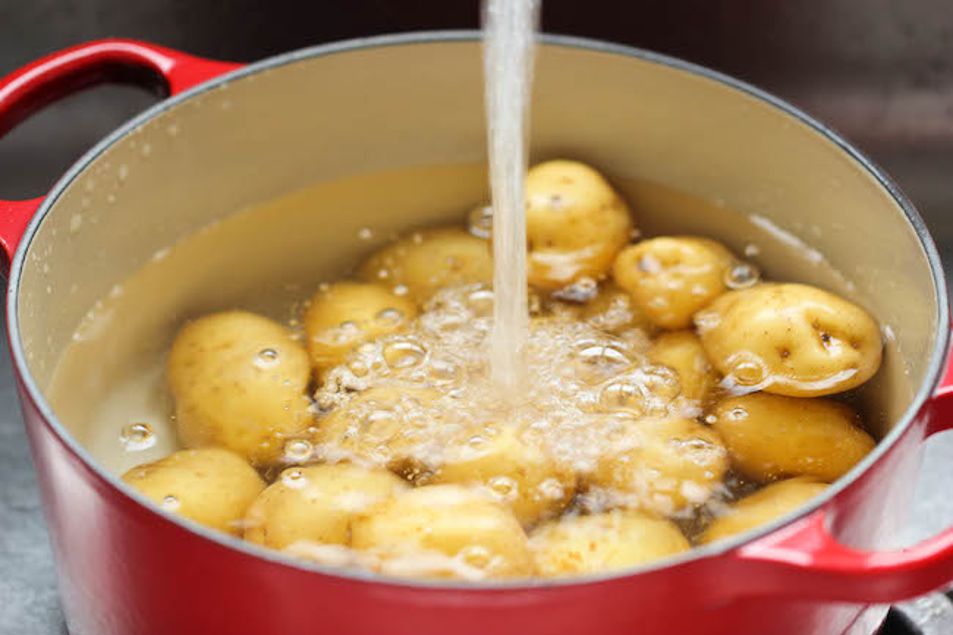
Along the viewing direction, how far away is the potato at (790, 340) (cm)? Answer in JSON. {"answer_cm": 56.8}
